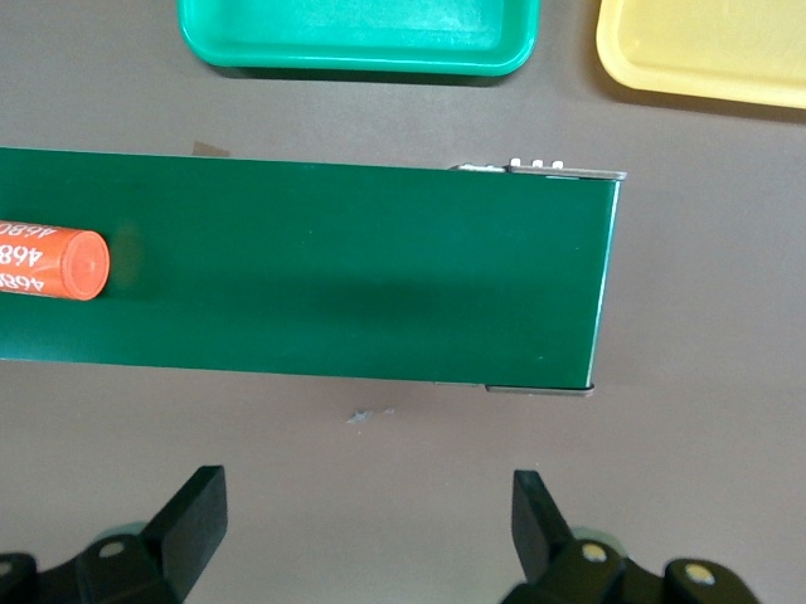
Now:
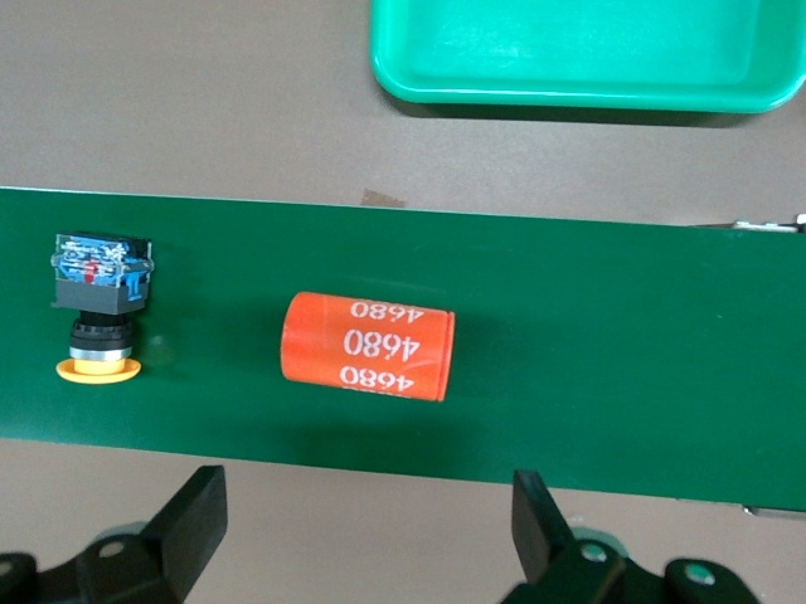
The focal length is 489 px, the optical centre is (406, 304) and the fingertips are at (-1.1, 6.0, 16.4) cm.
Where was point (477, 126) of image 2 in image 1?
[284, 86]
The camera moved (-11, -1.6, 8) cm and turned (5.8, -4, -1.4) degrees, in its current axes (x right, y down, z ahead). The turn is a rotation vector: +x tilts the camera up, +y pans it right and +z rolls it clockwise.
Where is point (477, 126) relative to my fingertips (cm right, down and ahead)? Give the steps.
Match in image 1: (284, 86)
Lens distortion: small
Corrected for the turn = (284, 86) rotated by (-5.8, 4, 1.4) degrees = (328, 143)
Shift in x = 328 - 477 = -149 px
Pixels from centre = 328 - 406 = -78 px
Depth = (focal length * move right - pixels from centre * move ahead) / shift = (489 * (-11) - (-78) * 8) / (-149) = (-5379 - (-624)) / (-149) = -4755 / (-149) = 31.9 cm
Right of the camera = (x - centre x) * depth / focal length = (477 - 406) * 31.9 / 489 = 4.6 cm
Down from the camera = (y - centre y) * depth / focal length = (126 - 304) * 31.9 / 489 = -11.6 cm
From the fingertips = (right, down, depth) - fingertips = (4.6, -11.6, 31.9) - (-1.1, 6.0, 16.4) = (5.7, -17.6, 15.5) cm
Is that point where the fingertips would close? no
